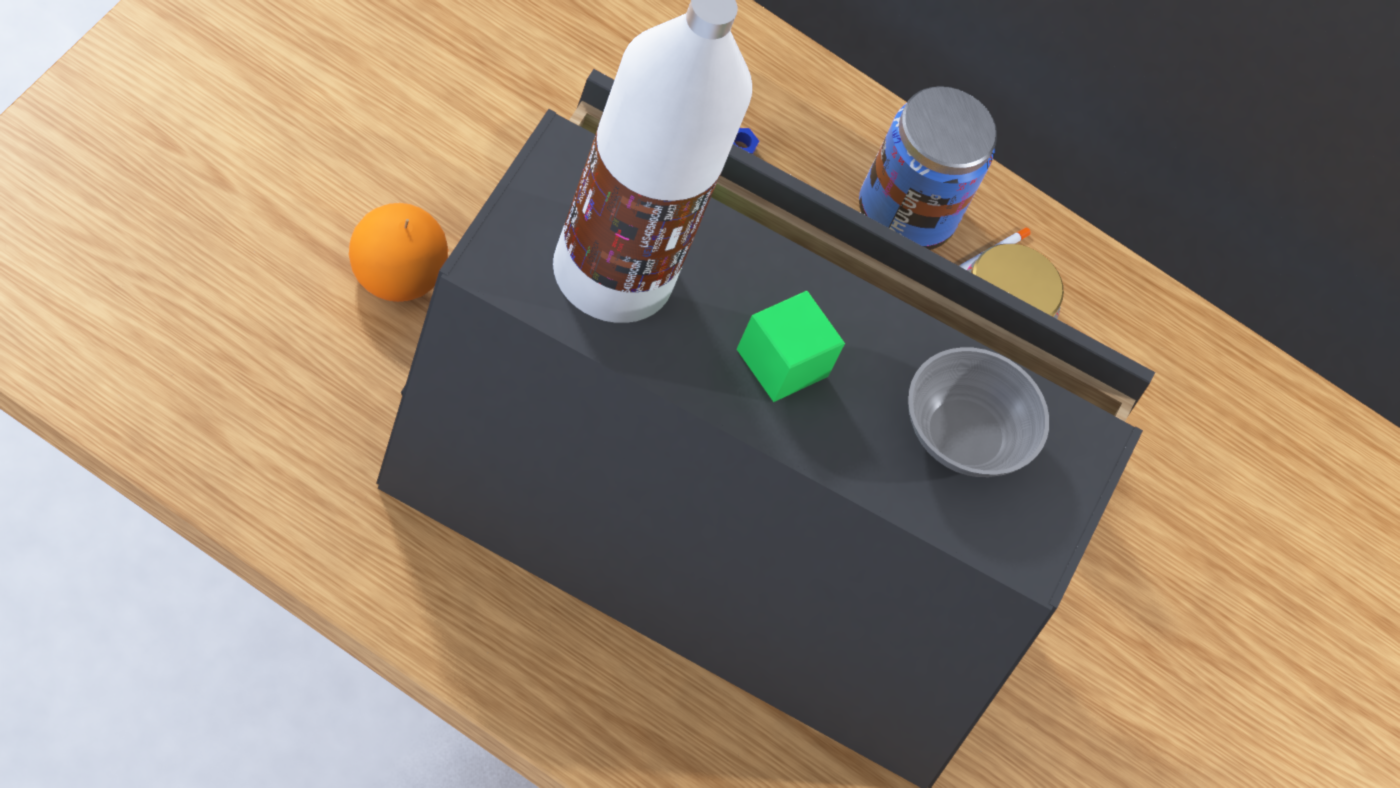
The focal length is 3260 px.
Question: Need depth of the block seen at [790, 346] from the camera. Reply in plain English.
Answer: Approximately 2.26 m.

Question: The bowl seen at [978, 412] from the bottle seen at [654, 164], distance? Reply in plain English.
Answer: My estimate is 0.34 m.

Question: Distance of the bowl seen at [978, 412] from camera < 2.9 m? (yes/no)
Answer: yes

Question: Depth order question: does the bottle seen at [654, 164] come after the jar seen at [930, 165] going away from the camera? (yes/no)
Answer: no

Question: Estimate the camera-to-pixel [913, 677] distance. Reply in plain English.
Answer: It's about 2.40 m away.

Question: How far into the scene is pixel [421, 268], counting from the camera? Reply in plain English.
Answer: Estimated at 2.58 m.

